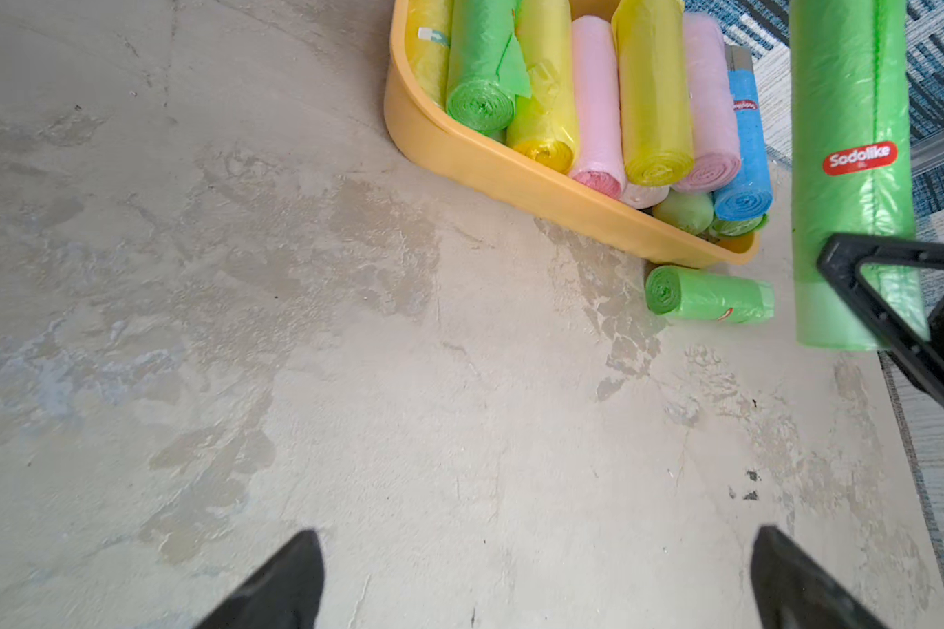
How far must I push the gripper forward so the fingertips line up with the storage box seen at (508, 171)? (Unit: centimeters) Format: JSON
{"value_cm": 23.2}
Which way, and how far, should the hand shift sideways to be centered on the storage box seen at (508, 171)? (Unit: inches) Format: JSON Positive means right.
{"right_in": -0.8}
